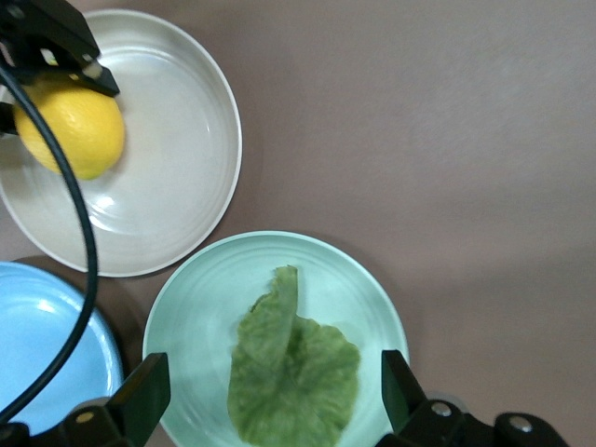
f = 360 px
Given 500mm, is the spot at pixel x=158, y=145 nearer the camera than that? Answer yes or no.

Yes

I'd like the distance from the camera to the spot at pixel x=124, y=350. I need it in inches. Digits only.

11.9

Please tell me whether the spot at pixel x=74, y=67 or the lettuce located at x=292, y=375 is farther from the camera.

lettuce located at x=292, y=375

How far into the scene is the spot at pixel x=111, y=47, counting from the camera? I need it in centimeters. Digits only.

27.6

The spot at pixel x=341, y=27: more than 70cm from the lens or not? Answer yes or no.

No

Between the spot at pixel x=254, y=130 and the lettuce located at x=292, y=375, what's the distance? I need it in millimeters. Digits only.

192

